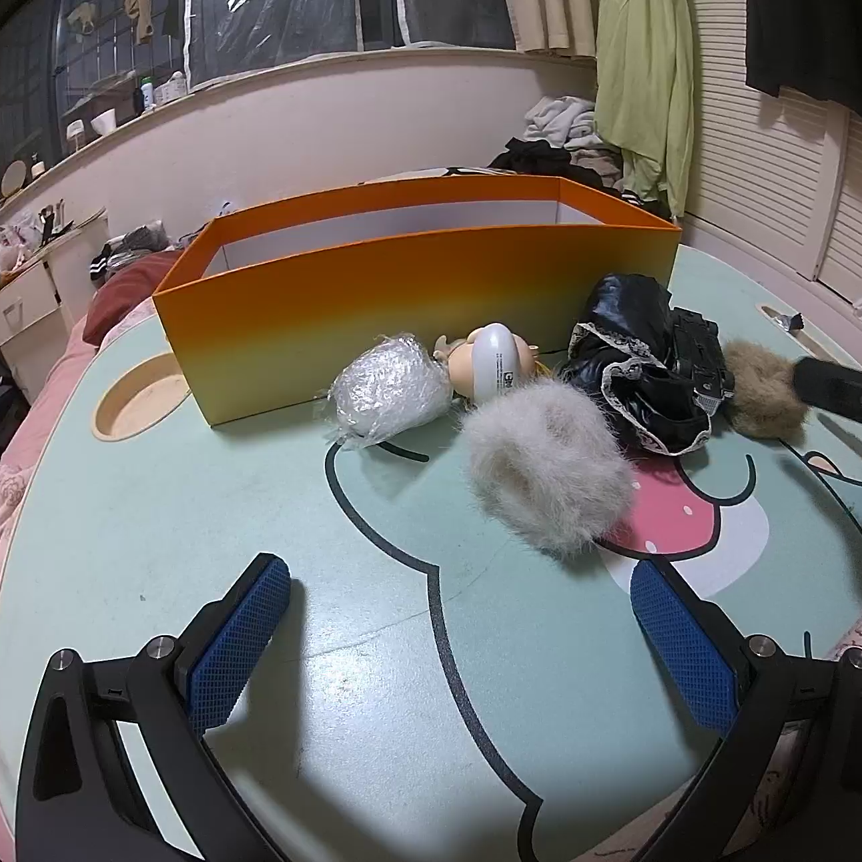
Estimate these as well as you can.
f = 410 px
Q1. When the brown fur pom-pom at [761, 395] and the pale fur pom-pom at [548, 472] are slid together sideways, which edge of the pale fur pom-pom at [548, 472] makes contact, right or left?
A. left B. right
A1. B. right

Q2. If this photo is mirrored horizontally, which side of the brown fur pom-pom at [761, 395] will the plastic-wrapped ball be on, left or right?
A. right B. left
A2. A. right

Q3. If x runs from the photo's left edge rightward, is the plastic-wrapped ball's x minus the pale fur pom-pom at [548, 472]'s x negative?
A. yes B. no
A3. A. yes

